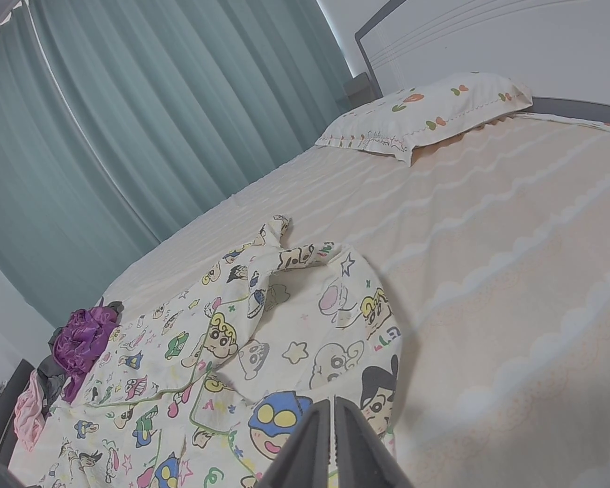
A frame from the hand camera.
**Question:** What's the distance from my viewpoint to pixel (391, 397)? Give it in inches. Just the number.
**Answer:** 4.3

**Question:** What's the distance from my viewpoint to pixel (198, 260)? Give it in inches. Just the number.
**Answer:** 22.8

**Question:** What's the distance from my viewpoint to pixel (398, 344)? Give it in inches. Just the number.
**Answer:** 4.5

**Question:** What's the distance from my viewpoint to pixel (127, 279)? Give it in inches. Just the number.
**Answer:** 42.2

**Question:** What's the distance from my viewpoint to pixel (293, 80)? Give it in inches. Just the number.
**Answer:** 54.9

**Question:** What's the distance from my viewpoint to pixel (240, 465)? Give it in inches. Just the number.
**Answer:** 4.7

